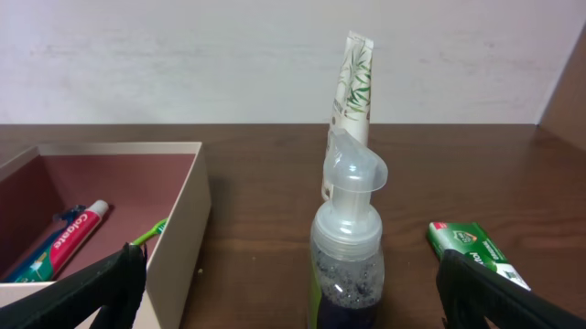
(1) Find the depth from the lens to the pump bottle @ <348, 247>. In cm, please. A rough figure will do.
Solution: 16
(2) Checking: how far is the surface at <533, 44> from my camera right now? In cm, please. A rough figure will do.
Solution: 55
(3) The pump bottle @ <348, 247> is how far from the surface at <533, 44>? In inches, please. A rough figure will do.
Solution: 25
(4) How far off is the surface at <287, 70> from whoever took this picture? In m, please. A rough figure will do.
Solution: 0.56
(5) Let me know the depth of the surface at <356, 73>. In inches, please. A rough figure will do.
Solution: 10
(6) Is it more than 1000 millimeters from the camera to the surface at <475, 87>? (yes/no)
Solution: No.
